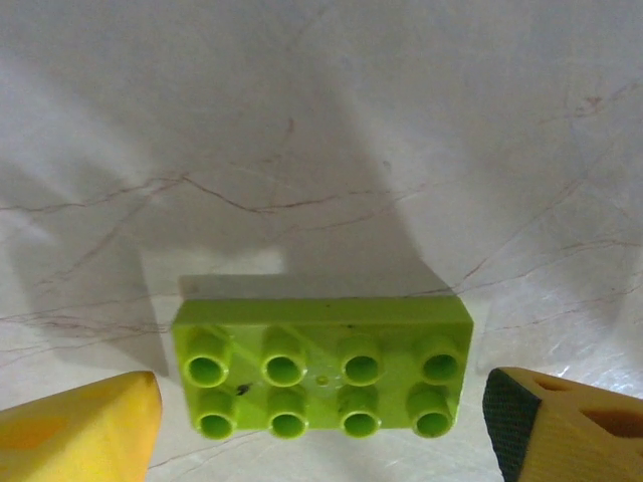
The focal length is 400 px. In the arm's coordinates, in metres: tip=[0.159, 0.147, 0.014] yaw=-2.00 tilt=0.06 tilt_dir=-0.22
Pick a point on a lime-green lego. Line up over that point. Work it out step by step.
Lime-green lego: pixel (286, 367)
Spot straight below the gripper: (323, 391)
Offset right in the picture ~ -0.007 m
Offset up in the picture ~ 0.012 m
Picture right, in the arm's axes = (cos(yaw), sin(yaw)) = (cos(-2.00), sin(-2.00)) = (-0.416, -0.909)
Picture up, in the arm's axes = (-sin(yaw), cos(yaw)) = (0.909, -0.416)
Move = offset right * picture right + offset up * picture up = -0.007 * (-0.416, -0.909) + 0.012 * (0.909, -0.416) = (0.014, 0.001) m
Target = tip + move = (0.159, 0.147) + (0.014, 0.001) = (0.173, 0.148) m
Distance to move = sqrt(0.014**2 + 0.001**2) = 0.014 m
Lined up before the move (within 0.02 m)? 0.014 < 0.02, so yes
